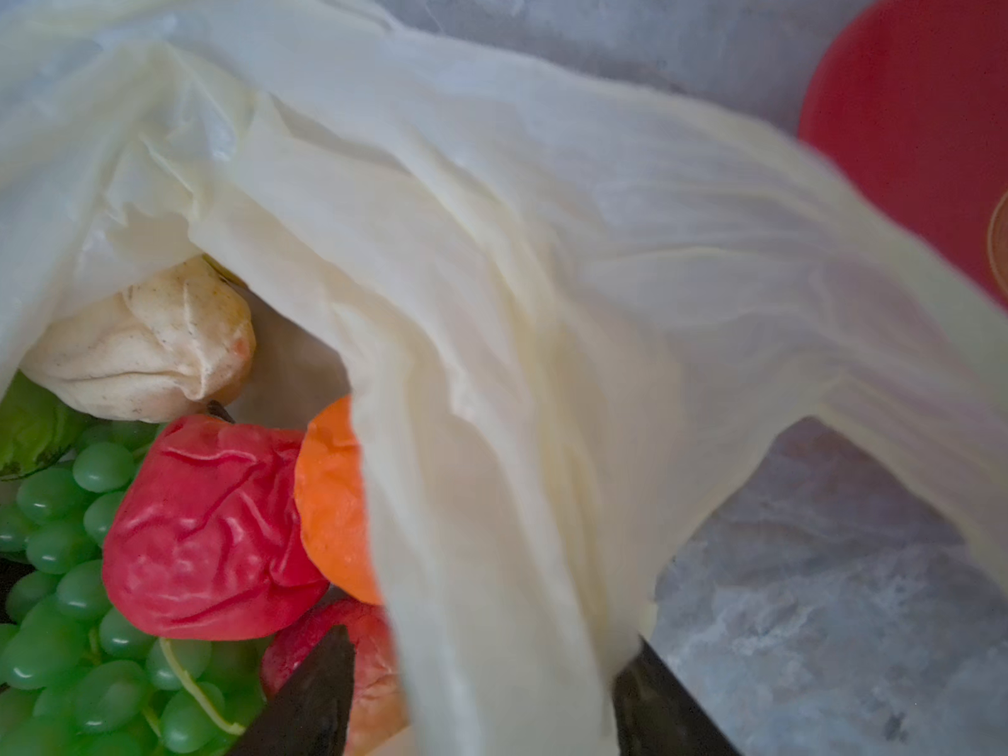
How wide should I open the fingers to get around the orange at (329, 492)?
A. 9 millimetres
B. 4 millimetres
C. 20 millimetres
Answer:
C
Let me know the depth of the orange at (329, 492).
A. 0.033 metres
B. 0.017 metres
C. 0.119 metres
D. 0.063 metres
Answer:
C
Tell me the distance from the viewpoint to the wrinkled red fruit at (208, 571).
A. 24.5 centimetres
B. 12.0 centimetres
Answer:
B
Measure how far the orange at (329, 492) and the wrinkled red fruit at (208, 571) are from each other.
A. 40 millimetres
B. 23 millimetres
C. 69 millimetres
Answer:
A
